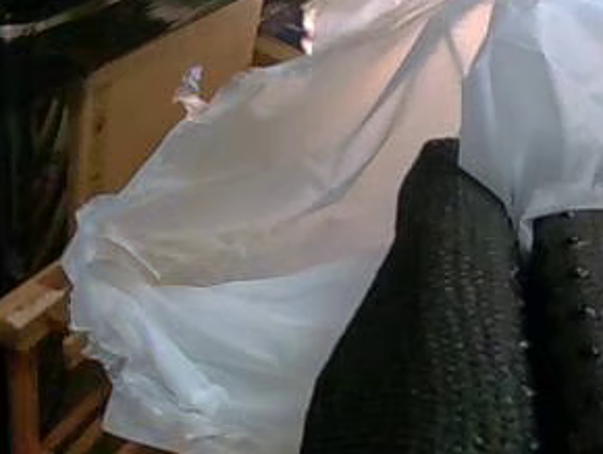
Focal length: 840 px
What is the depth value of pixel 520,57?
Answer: Roughly 0.082 m
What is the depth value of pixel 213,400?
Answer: Roughly 0.110 m
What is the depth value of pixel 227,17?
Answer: Roughly 1.022 m
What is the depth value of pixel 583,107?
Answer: Roughly 0.081 m
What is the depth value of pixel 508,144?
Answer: Roughly 0.080 m
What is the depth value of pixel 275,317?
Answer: Roughly 0.116 m
